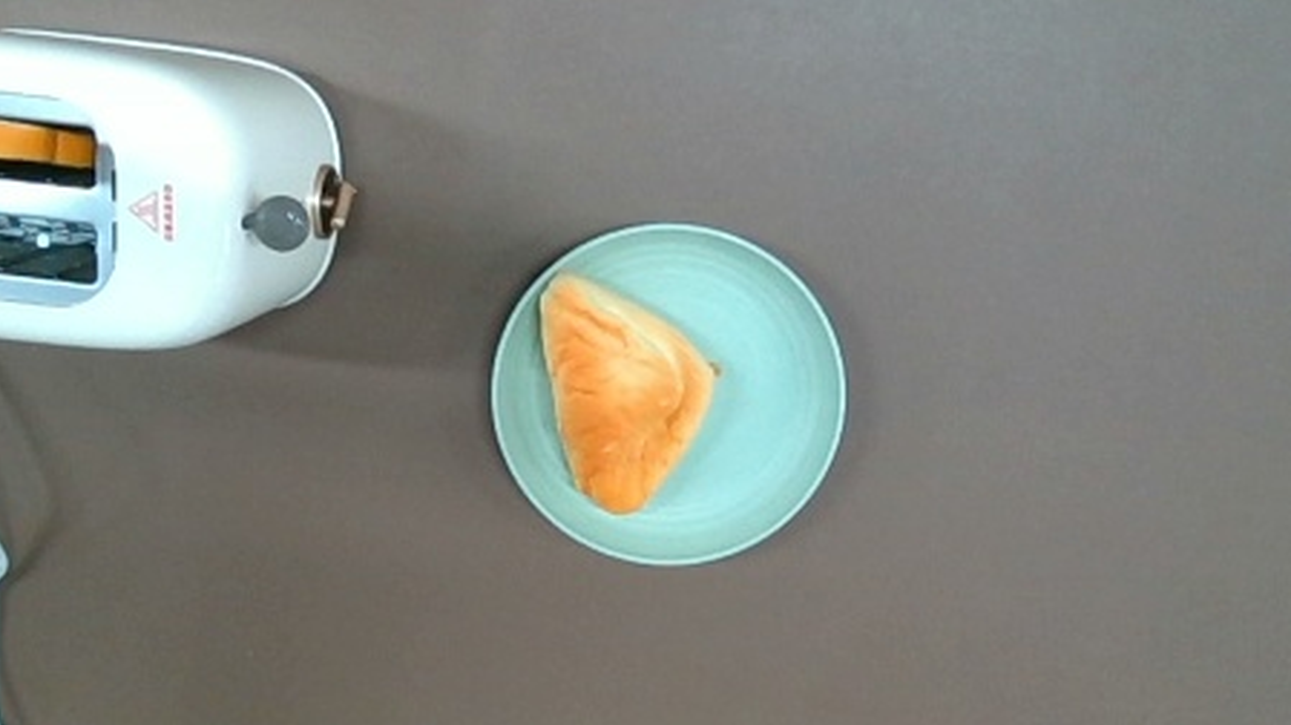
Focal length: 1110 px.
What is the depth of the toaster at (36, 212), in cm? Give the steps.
Real size ≈ 13.2 cm
Edges: (24, 337), (55, 34)
Size in the image = √((55 − 24)² + (337 − 34)²) = 305 px
Depth = focal length × real size ÷ size in the image = 1110 × 13.2 ÷ 305 = 48.0 cm
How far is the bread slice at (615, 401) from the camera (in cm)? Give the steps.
Real size ≈ 9.5 cm
Edges: (543, 354), (685, 448)
Size in the image = √((685 − 543)² + (448 − 354)²) = 170 px
Depth = focal length × real size ÷ size in the image = 1110 × 9.5 ÷ 170 = 62.0 cm
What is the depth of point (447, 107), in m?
0.61
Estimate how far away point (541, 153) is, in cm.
61.4
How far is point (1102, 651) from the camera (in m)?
0.68
